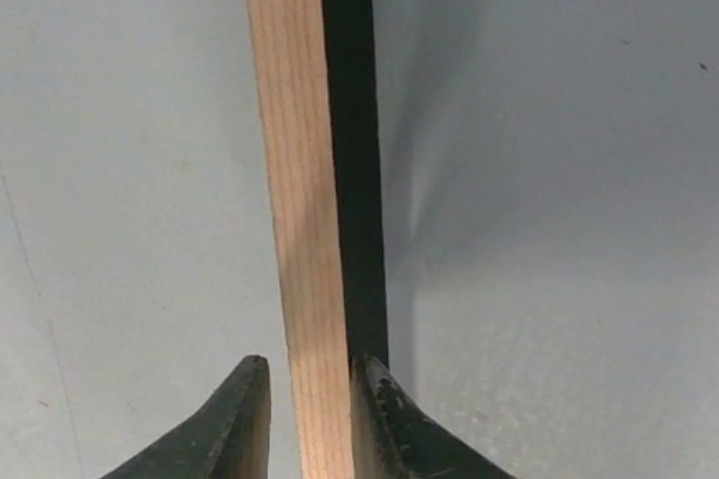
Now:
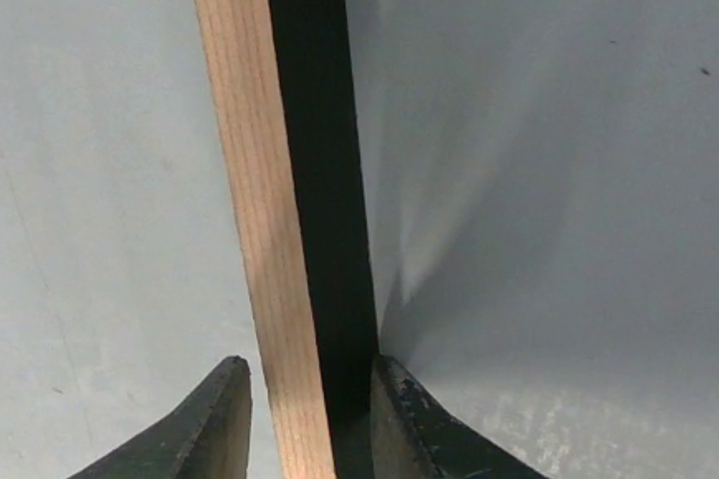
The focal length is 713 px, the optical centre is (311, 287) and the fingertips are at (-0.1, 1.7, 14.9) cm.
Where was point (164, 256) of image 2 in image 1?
[177, 258]
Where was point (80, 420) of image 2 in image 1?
[67, 434]
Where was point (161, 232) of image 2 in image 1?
[175, 233]
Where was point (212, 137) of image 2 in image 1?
[234, 137]
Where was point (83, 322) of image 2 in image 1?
[79, 332]
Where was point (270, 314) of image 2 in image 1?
[307, 301]
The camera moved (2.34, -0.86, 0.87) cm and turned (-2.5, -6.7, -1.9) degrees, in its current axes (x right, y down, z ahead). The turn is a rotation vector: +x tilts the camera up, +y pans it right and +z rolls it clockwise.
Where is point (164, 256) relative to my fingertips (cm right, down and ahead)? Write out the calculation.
In image 1: (177, 258)
Lens distortion: small
With the camera's turn undone = (177, 258) rotated by (2.5, 6.7, 1.9) degrees = (263, 224)
Shift in x = 263 - 164 = 99 px
Pixels from centre = 263 - 311 = -48 px
Depth = (focal length * move right - pixels from centre * move ahead) / shift = (713 * 2.34 - (-48) * 0.87) / 99 = (1668.42 - (-41.76)) / 99 = 1710.18 / 99 = 17.3 cm
Right of the camera = (x - centre x) * depth / focal length = (164 - 311) * 17.3 / 713 = -3.6 cm
Down from the camera = (y - centre y) * depth / focal length = (256 - 287) * 17.3 / 713 = -0.8 cm
From the fingertips = (right, down, depth) - fingertips = (-3.6, -0.8, 17.3) - (-0.1, 1.7, 14.9) = (-3.5, -2.5, 2.4) cm
Between the fingers? no
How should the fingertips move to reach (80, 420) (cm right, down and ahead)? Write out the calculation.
In image 1: (67, 434)
Lens distortion: small
With the camera's turn undone = (67, 434) rotated by (2.5, 6.7, 1.9) degrees = (154, 391)
Shift in x = 154 - 80 = 74 px
Pixels from centre = 154 - 311 = -157 px
Depth = (focal length * move right - pixels from centre * move ahead) / shift = (713 * 2.34 - (-157) * 0.87) / 74 = (1668.42 - (-136.59)) / 74 = 1805.01 / 74 = 24.4 cm
Right of the camera = (x - centre x) * depth / focal length = (80 - 311) * 24.4 / 713 = -7.9 cm
Down from the camera = (y - centre y) * depth / focal length = (420 - 287) * 24.4 / 713 = 4.6 cm
From the fingertips = (right, down, depth) - fingertips = (-7.9, 4.6, 24.4) - (-0.1, 1.7, 14.9) = (-7.8, 2.9, 9.5) cm
Between the fingers? no
